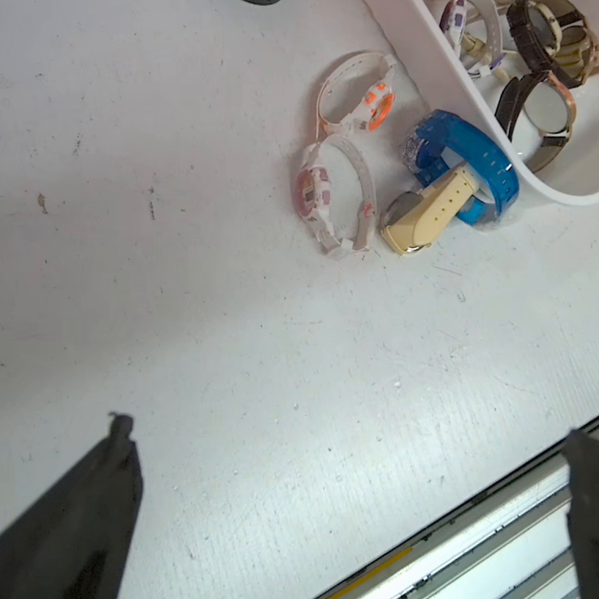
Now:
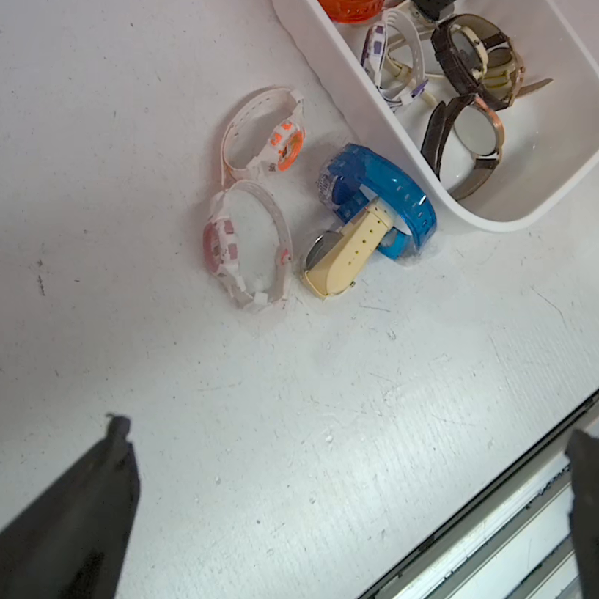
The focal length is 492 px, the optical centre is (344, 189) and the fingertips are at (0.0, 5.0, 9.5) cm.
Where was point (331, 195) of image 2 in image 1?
[416, 158]
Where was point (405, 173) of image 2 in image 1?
[491, 140]
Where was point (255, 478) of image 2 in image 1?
[329, 409]
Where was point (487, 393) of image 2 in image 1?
[548, 365]
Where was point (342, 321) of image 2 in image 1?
[415, 278]
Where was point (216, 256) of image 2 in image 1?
[309, 201]
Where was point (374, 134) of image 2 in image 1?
[451, 104]
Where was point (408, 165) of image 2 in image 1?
[491, 133]
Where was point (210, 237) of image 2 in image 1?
[304, 183]
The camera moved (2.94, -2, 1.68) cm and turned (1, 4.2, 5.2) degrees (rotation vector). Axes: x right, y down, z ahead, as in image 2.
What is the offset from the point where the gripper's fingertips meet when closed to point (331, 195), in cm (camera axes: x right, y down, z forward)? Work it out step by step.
Match in image 1: (416, 158)
Lens distortion: small
Corrected for the turn = (416, 158) rotated by (-1, -4.2, -5.2) degrees = (377, 162)
Shift in x = 377 - 331 = 46 px
Pixels from centre = 377 - 344 = 33 px
Depth = (focal length · move right - pixels from centre · move ahead) / shift = (492 · 2.94 - 33 · 1.68) / 46 = (1446.48 - 55.44) / 46 = 1391.04 / 46 = 30.2 cm
Right of the camera = (x - centre x) · depth / focal length = (331 - 344) · 30.2 / 492 = -0.8 cm
Down from the camera = (y - centre y) · depth / focal length = (195 - 189) · 30.2 / 492 = 0.4 cm
From the fingertips = (right, down, depth) - fingertips = (-0.8, 0.4, 30.2) - (0.0, 5.0, 9.5) = (-0.8, -4.6, 20.7) cm
Would closing now pinch that exact spot? no
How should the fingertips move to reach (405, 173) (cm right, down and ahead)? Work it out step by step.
Match in image 1: (491, 140)
Lens distortion: small
Corrected for the turn = (491, 140) rotated by (-1, -4.2, -5.2) degrees = (448, 138)
Shift in x = 448 - 405 = 43 px
Pixels from centre = 448 - 344 = 104 px
Depth = (focal length · move right - pixels from centre · move ahead) / shift = (492 · 2.94 - 104 · 1.68) / 43 = (1446.48 - 174.72) / 43 = 1271.76 / 43 = 29.6 cm
Right of the camera = (x - centre x) · depth / focal length = (405 - 344) · 29.6 / 492 = 3.7 cm
Down from the camera = (y - centre y) · depth / focal length = (173 - 189) · 29.6 / 492 = -1.0 cm
From the fingertips = (right, down, depth) - fingertips = (3.7, -1.0, 29.6) - (0.0, 5.0, 9.5) = (3.7, -6.0, 20.1) cm
Would closing now pinch that exact spot? no
